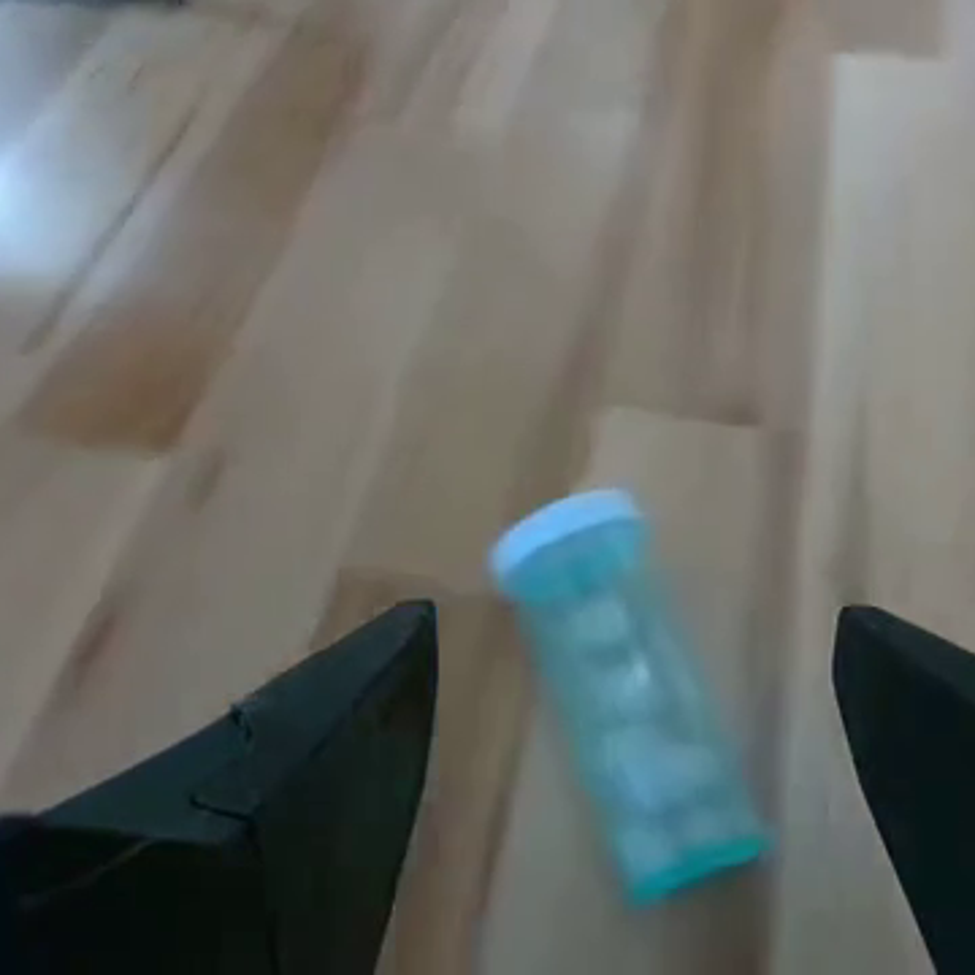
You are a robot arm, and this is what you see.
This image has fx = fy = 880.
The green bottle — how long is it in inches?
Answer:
The estimated length of the green bottle is 2.5 inches.
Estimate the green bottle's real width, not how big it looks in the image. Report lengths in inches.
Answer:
From the image, the width of the green bottle is estimated at 1.1 inches.
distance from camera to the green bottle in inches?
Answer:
From the look of it, the green bottle is 5.7 inches from the camera.
